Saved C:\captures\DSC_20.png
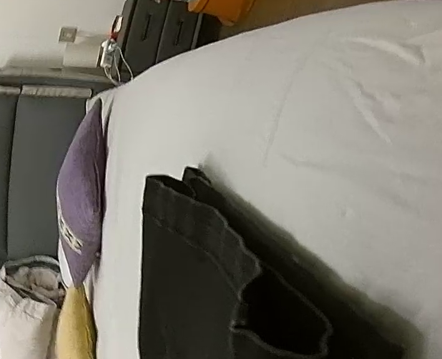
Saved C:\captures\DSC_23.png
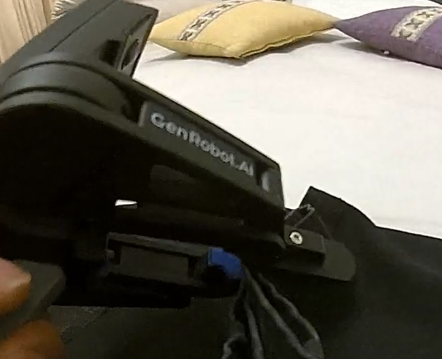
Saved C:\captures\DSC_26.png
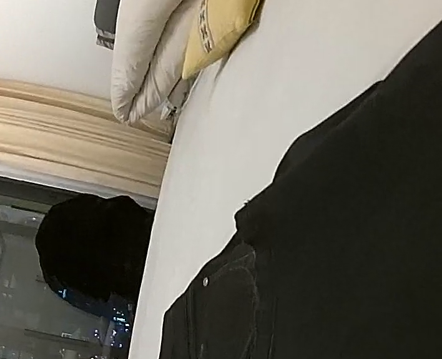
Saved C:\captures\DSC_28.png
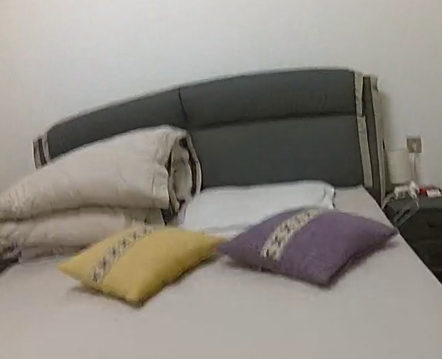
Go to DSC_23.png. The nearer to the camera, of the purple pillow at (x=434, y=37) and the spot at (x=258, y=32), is the purple pillow at (x=434, y=37).
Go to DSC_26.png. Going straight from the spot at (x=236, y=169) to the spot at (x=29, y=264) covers 7 ft.
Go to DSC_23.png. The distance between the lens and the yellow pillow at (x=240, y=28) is 3 ft.
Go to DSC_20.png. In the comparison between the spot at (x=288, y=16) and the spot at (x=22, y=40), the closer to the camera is the spot at (x=288, y=16).
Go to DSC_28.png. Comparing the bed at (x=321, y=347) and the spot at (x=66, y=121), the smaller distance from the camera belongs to the bed at (x=321, y=347).
